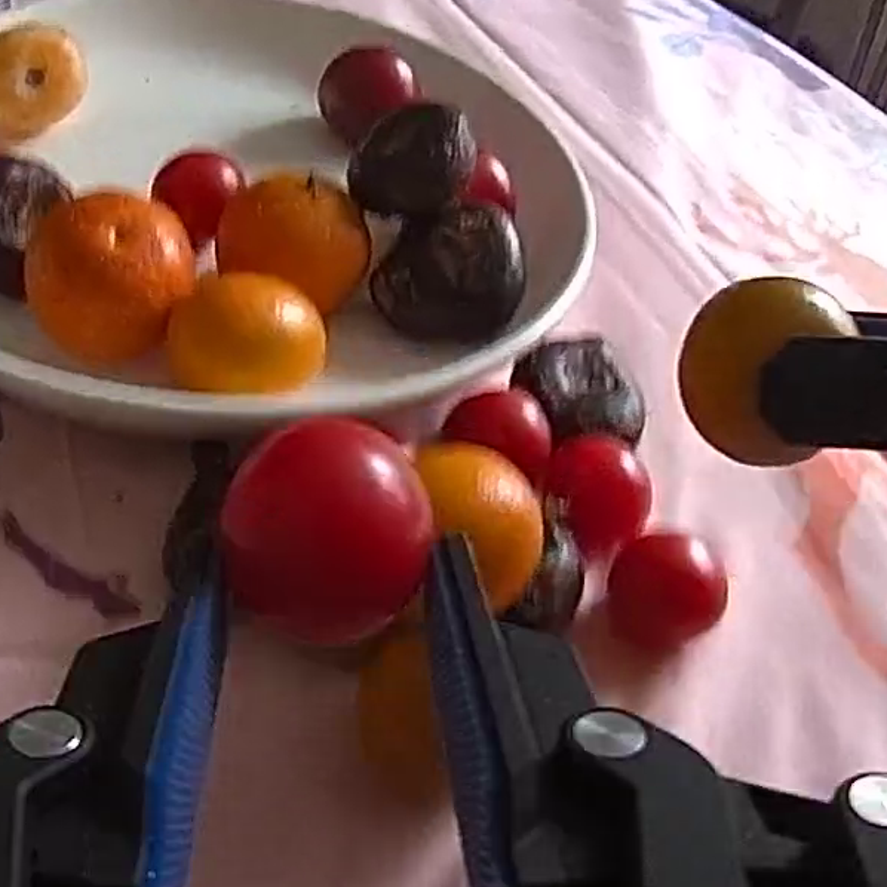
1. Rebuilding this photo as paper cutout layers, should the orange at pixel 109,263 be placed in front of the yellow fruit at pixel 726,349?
no
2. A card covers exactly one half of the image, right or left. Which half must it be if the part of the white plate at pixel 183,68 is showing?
right
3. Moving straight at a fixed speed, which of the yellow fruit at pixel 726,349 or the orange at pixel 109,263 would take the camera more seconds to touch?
the orange
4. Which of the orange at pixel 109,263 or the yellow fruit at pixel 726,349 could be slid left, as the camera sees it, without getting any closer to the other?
the orange
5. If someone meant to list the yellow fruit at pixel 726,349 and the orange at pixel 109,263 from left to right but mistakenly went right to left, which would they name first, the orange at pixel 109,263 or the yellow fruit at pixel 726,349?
the yellow fruit
